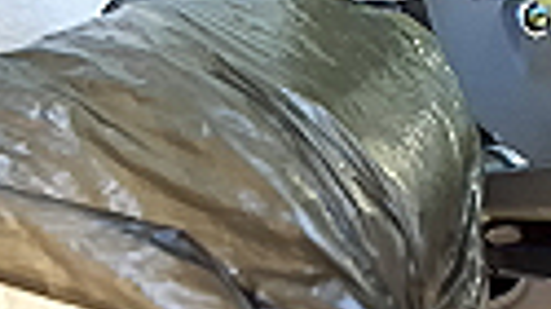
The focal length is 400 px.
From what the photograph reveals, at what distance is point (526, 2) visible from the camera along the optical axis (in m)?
0.583

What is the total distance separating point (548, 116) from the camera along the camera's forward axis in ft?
1.852

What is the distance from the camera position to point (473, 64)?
1.824ft

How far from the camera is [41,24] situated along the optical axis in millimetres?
704

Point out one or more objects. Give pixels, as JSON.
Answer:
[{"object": "dark trash bag", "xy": [249, 156]}]

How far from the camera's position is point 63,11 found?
28.20 inches

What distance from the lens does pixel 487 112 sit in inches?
21.33

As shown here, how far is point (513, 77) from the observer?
0.565 m

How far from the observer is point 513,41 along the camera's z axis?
580 millimetres
